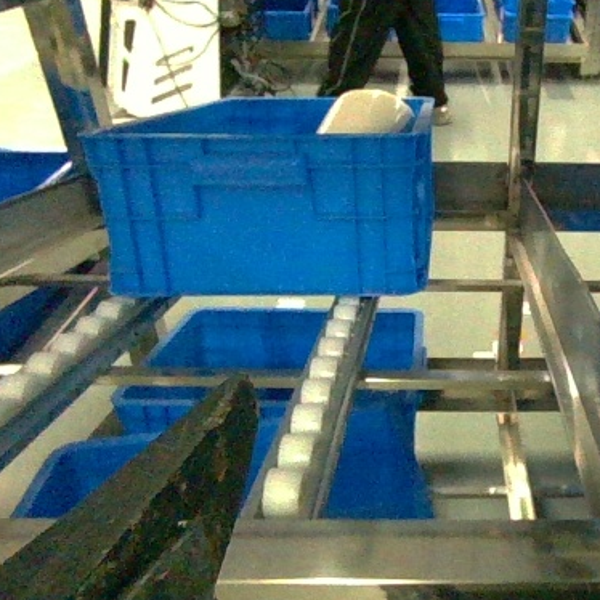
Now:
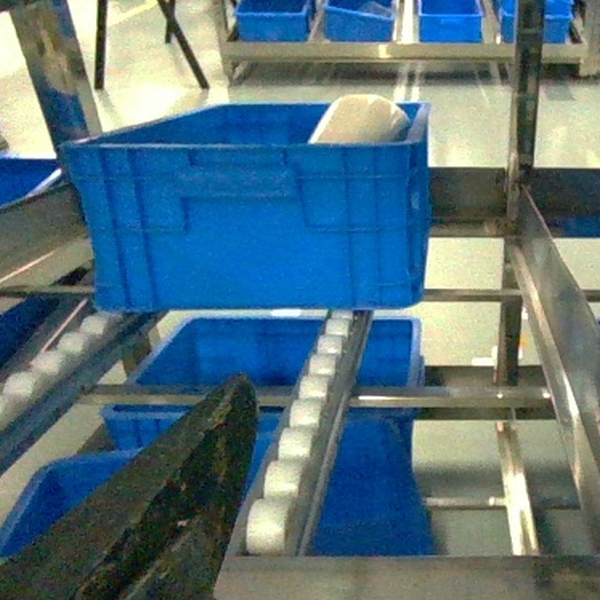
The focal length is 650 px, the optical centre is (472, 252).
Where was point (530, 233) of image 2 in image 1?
[531, 226]
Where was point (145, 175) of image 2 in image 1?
[159, 164]
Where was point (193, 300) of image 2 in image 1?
[204, 286]
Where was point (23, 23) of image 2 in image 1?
[35, 19]
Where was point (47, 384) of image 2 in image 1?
[65, 364]
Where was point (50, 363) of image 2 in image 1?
[67, 344]
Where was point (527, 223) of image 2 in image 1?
[528, 216]
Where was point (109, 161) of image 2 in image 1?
[125, 149]
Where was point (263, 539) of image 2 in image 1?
[278, 504]
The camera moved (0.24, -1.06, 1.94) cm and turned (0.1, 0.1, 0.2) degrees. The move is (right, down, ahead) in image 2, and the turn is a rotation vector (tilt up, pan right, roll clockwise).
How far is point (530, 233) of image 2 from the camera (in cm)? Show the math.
In image 1: (531, 226)
Lens distortion: small
Without the rotation = (531, 226) rotated by (-0.1, -0.1, -0.2) degrees = (530, 227)
Parallax in y = 227 - 233 = -6 px, too small to triangulate
Depth by eye: about 84.7 cm
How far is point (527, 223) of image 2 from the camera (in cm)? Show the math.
In image 1: (528, 216)
Lens distortion: small
Without the rotation = (528, 216) rotated by (-0.1, -0.1, -0.2) degrees = (527, 217)
Parallax in y = 217 - 223 = -6 px, too small to triangulate
Depth by eye: about 88.5 cm
